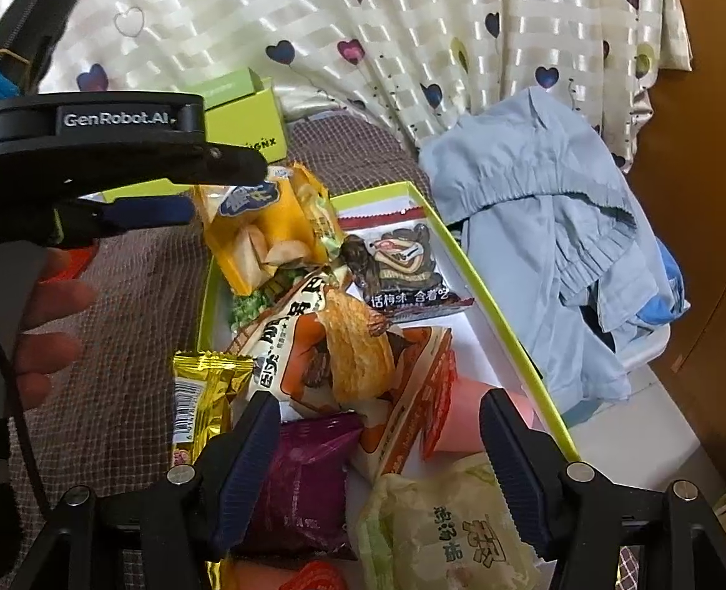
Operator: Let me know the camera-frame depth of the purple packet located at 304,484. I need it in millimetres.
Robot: 130 mm
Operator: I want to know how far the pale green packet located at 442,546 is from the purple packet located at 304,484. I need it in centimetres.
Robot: 5.6 cm
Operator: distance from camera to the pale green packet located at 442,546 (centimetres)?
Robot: 11.4 cm
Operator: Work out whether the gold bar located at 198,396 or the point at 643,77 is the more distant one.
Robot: the point at 643,77
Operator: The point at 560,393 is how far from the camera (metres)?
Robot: 0.443 m
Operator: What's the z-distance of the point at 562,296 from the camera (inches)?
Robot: 17.4 in
